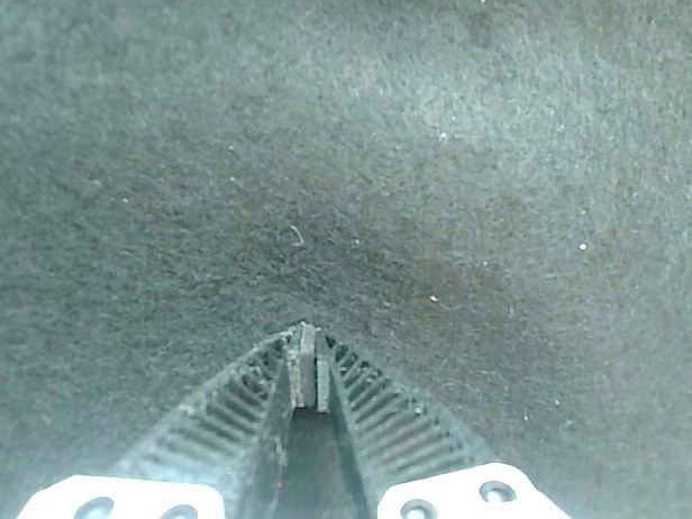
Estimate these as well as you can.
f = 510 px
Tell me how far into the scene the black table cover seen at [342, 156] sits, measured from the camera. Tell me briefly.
Its depth is about 122 mm.
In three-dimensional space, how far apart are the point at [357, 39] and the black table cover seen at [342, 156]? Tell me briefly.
Estimated: 28 mm.
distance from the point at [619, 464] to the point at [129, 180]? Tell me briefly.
Approximately 128 mm.
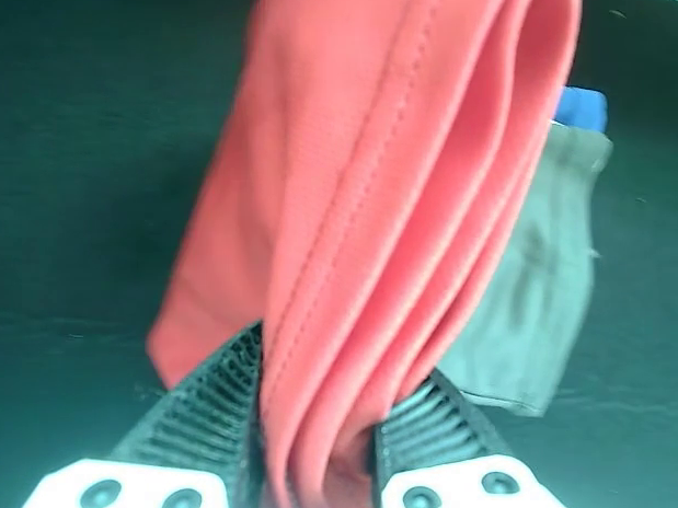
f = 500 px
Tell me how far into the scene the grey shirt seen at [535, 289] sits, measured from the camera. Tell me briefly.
Its depth is about 307 mm.
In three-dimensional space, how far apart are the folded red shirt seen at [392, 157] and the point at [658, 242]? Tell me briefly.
Estimated: 343 mm.
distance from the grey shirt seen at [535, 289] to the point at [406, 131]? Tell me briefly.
Approximately 252 mm.
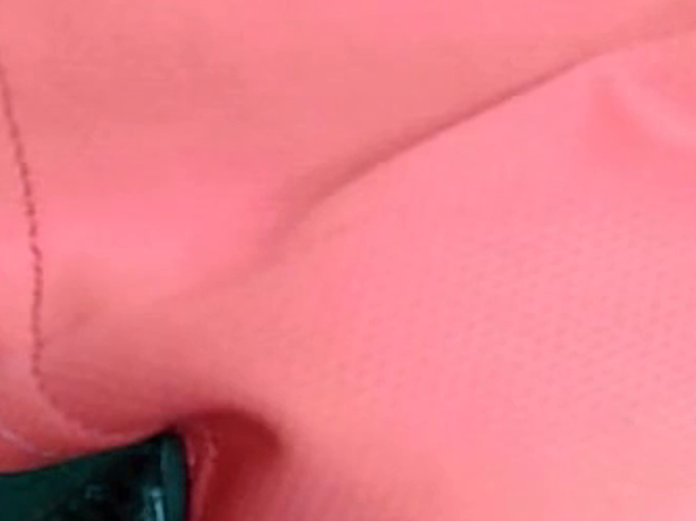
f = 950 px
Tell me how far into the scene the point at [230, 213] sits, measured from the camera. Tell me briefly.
Its depth is about 122 mm.
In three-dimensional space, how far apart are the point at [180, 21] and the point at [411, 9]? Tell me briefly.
Estimated: 29 mm.
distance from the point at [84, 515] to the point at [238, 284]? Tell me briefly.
Approximately 35 mm.
